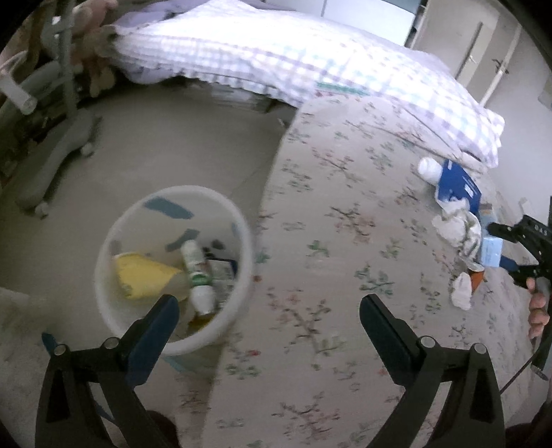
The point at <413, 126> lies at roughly 31 centimetres from the camera.
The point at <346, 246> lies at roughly 21 centimetres from the camera.
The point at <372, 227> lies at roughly 23 centimetres from the camera.
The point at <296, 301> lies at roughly 18 centimetres from the camera.
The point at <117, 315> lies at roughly 17 centimetres from the camera.
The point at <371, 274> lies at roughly 20 centimetres from the camera.
